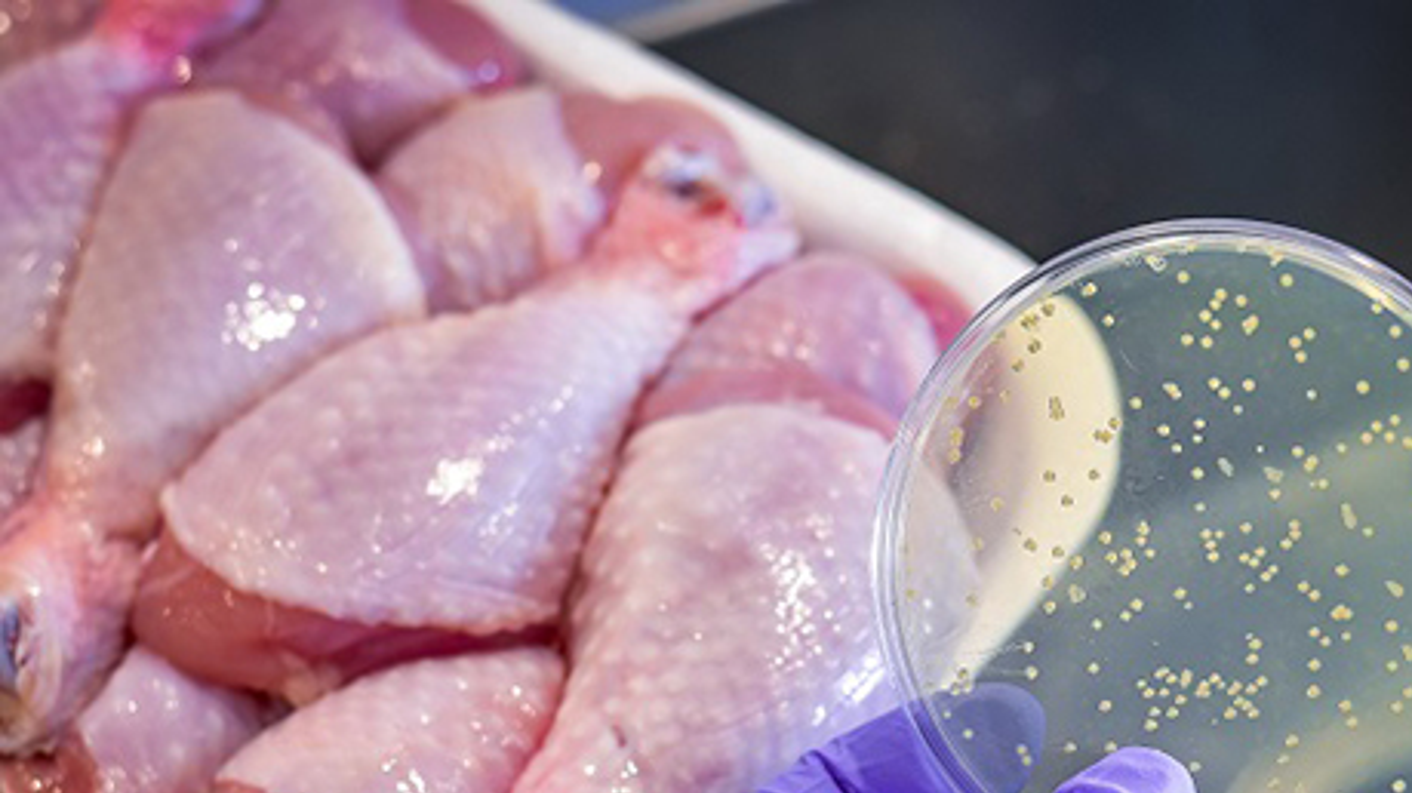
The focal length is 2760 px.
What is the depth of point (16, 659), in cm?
43.1
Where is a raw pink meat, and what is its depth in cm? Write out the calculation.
Location: (450, 459)
Edge pixels: (167, 656), (770, 207)
Size in the image = √((770 − 167)² + (656 − 207)²) = 752 px
True size ≈ 12.0 cm
Distance = focal length × true size / size in the image = 2760 × 12.0 / 752 = 44.0 cm
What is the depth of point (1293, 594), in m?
0.396
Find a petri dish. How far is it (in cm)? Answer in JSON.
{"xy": [1219, 548], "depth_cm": 39.6}
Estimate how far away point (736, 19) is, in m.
0.603
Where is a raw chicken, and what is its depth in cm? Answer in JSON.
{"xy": [678, 656], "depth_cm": 42.2}
